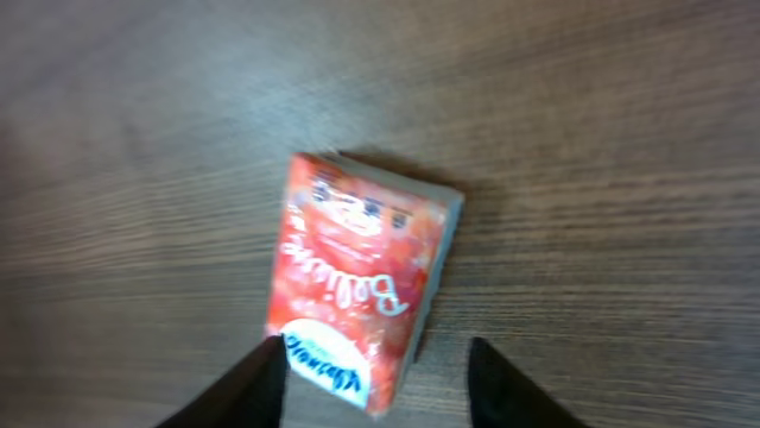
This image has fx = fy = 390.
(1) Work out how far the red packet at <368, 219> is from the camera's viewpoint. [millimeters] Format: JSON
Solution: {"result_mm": 108}
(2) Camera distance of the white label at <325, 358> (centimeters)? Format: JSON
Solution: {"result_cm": 12.3}
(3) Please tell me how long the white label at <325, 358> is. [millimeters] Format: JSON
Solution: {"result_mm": 34}
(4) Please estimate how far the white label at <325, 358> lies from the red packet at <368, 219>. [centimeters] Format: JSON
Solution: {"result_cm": 4.9}
